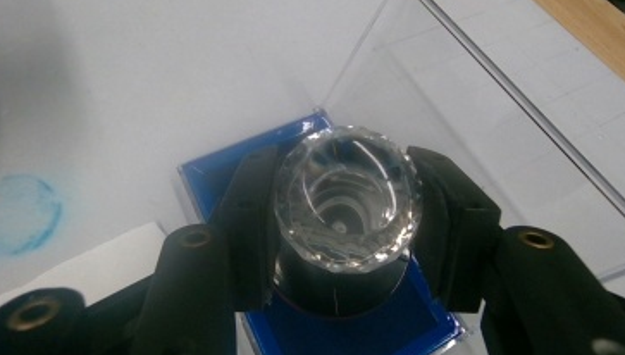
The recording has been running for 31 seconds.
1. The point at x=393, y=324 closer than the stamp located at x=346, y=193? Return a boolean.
False
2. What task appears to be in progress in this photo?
Handling a clear stamp over an ink pad
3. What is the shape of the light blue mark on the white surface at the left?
Circular
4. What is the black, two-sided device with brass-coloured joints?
A gripper
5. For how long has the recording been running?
The recording has been running for 31 seconds.
